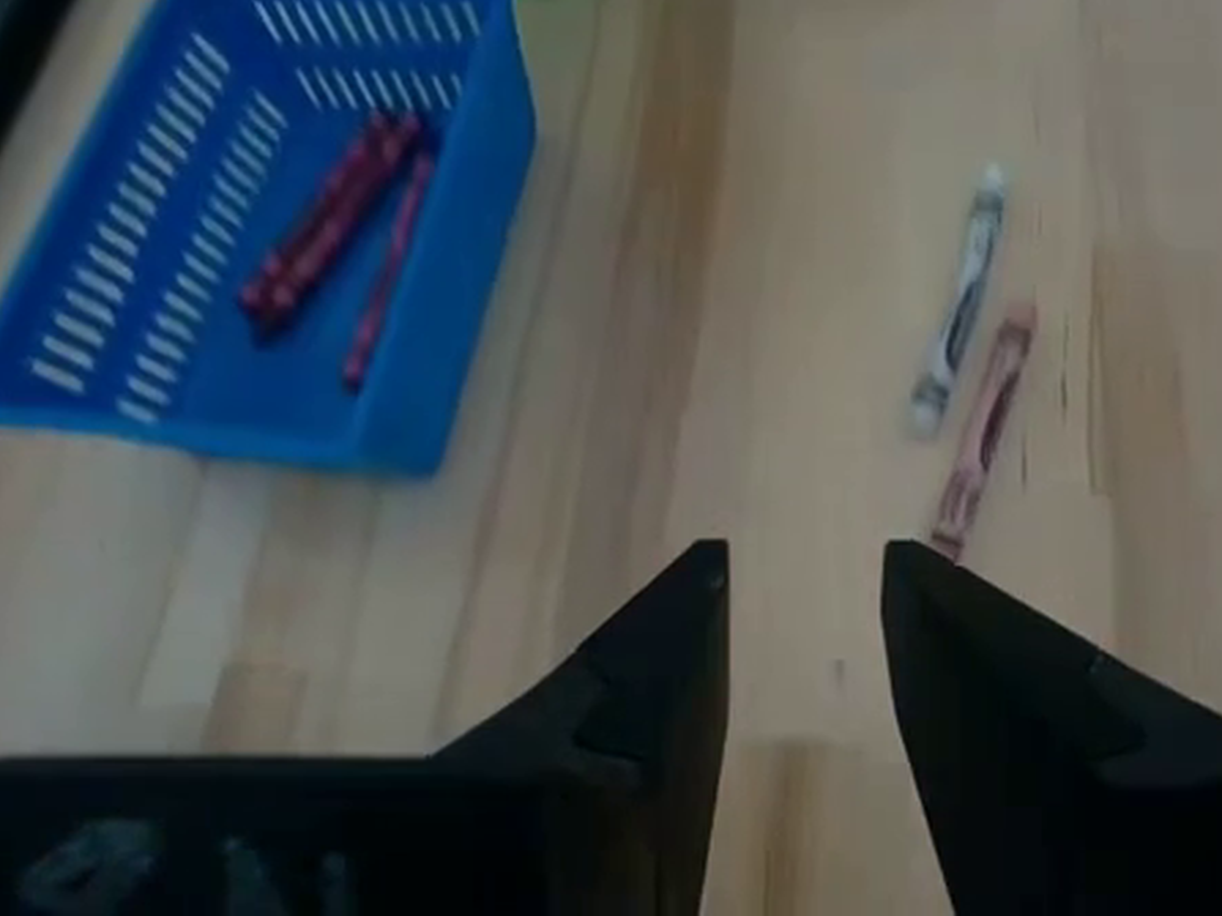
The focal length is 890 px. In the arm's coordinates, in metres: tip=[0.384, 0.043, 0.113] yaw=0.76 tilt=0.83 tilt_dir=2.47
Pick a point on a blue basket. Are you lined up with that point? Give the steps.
Blue basket: pixel (288, 42)
Going straight down, the gripper lands at: (862, 727)
Offset right in the picture: about -0.166 m
Offset up in the picture: about 0.206 m
Picture right, in the arm's axes = (cos(yaw), sin(yaw)) = (cos(0.76), sin(0.76)) = (0.725, 0.689)
Picture up, in the arm's axes = (-sin(yaw), cos(yaw)) = (-0.689, 0.725)
Move = offset right * picture right + offset up * picture up = -0.166 * (0.725, 0.689) + 0.206 * (-0.689, 0.725) = (-0.262, 0.035) m
New position = tip + move = (0.384, 0.043) + (-0.262, 0.035) = (0.122, 0.078) m
Length of the move = sqrt((-0.262)^2 + 0.035^2) = 0.264 m
Lined up (within 0.02 m)? 0.264 >= 0.02, so no
